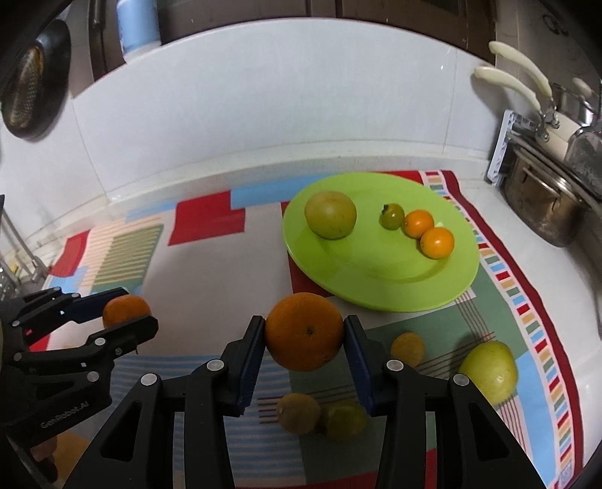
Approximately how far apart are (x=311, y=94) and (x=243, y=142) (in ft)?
0.369

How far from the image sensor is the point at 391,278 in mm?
202

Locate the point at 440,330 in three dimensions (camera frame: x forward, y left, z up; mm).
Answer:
(167, -116, -61)

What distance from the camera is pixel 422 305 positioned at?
16.5 cm

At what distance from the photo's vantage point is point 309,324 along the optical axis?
103 mm

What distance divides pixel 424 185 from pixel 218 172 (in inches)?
11.90

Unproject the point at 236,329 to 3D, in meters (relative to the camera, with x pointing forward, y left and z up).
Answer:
(0.181, 0.057, -0.059)

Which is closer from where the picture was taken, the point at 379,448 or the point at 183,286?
the point at 379,448

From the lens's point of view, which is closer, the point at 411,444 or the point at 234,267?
the point at 411,444

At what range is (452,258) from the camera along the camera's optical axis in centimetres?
20.3

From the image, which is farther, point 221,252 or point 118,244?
point 118,244

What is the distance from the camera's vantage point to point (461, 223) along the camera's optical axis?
0.754 ft

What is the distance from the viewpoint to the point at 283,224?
237 mm

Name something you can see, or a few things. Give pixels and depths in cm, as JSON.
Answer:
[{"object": "plate", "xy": [444, 286], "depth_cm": 17.9}]

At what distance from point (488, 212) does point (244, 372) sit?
0.394 metres

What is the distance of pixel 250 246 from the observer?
0.247 m

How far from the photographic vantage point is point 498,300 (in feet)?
0.580

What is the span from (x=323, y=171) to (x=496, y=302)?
0.279 metres
